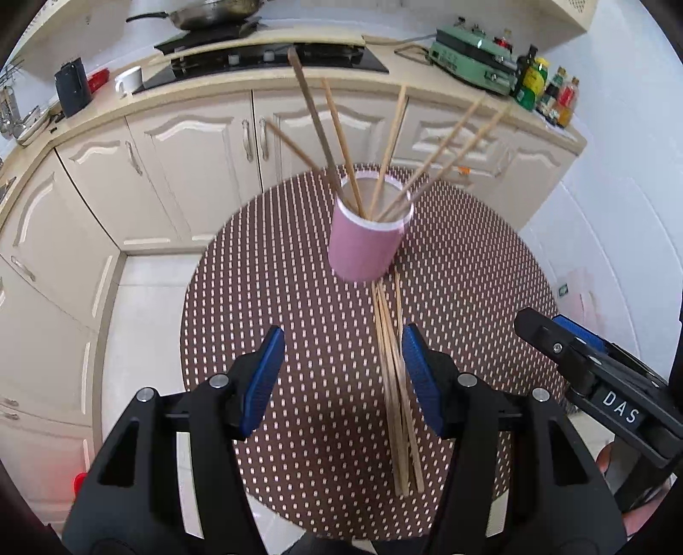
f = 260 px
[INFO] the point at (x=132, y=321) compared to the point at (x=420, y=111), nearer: the point at (x=420, y=111)
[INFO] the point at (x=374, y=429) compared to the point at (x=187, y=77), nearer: the point at (x=374, y=429)
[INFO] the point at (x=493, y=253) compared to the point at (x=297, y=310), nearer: the point at (x=297, y=310)
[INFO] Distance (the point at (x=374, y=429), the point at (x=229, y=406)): 21.6 centimetres
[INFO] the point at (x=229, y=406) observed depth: 6.8 centimetres
